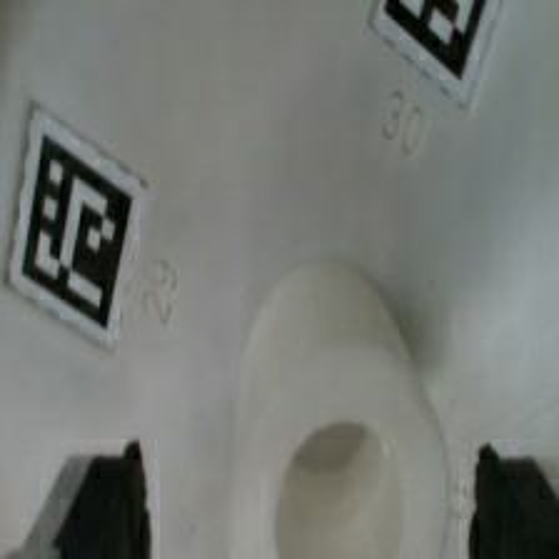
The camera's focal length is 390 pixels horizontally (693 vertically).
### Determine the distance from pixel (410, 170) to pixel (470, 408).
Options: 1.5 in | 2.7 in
1.5 in

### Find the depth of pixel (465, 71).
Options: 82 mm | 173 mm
82 mm

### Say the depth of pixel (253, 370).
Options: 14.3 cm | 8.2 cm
8.2 cm

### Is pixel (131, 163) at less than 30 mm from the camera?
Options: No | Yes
No

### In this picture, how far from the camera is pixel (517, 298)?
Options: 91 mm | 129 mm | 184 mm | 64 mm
91 mm

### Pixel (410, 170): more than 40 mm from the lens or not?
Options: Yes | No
Yes

